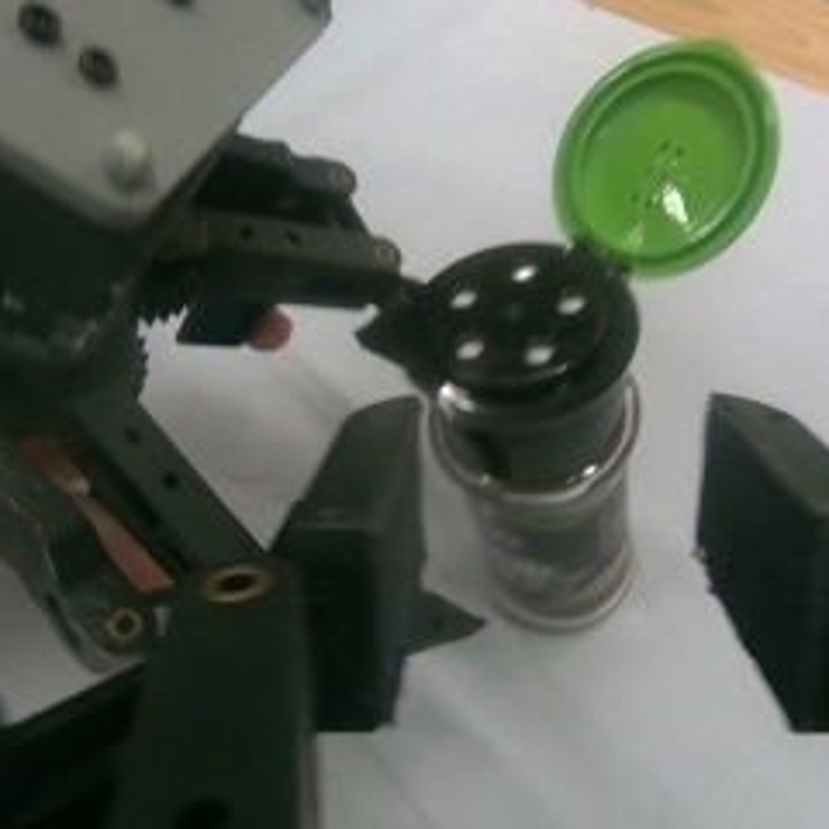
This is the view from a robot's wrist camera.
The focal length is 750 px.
<question>For a 23 mm opening, is the green lid narrow enough?</question>
<answer>nope</answer>
<question>Estimate the camera's range to the green lid. (Unit: millimetres)</question>
<answer>135 mm</answer>
